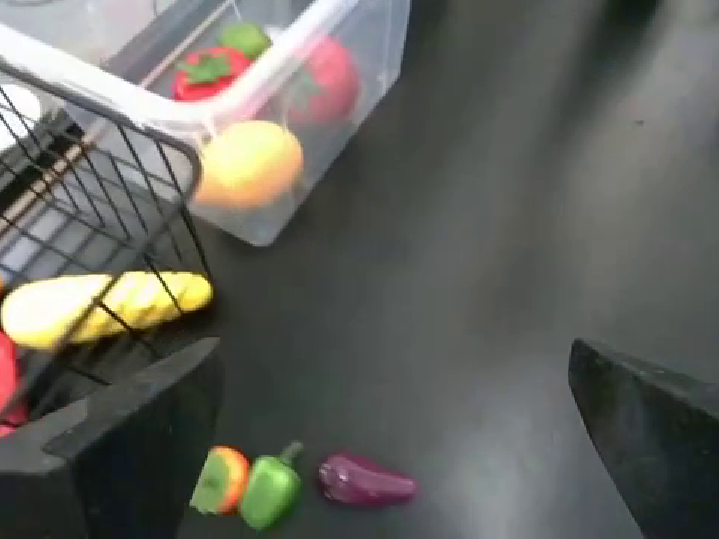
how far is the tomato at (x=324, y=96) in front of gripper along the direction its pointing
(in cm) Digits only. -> 23.2
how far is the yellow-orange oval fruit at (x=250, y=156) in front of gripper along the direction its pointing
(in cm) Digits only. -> 18.0
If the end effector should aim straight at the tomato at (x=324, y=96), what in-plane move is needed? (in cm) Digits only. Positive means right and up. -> (-3.1, 5.6)
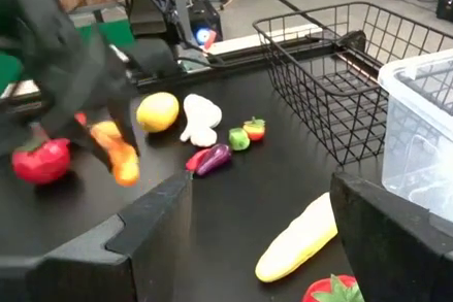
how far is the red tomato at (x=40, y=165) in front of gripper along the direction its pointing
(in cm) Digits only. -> 29.3
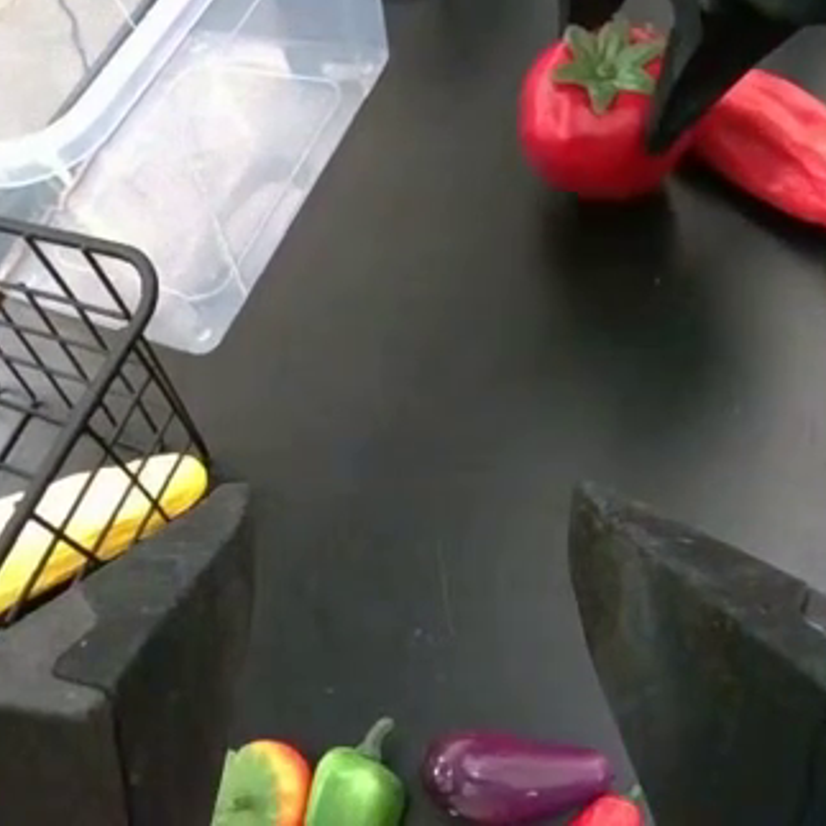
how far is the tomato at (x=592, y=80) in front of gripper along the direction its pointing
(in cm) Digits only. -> 23.6
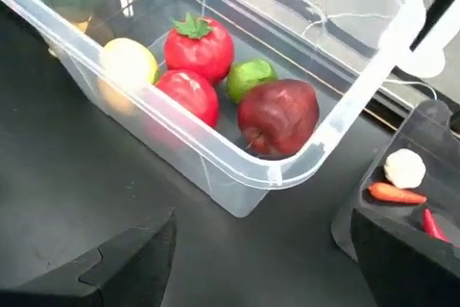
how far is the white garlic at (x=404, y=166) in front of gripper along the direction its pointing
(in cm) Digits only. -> 18.6
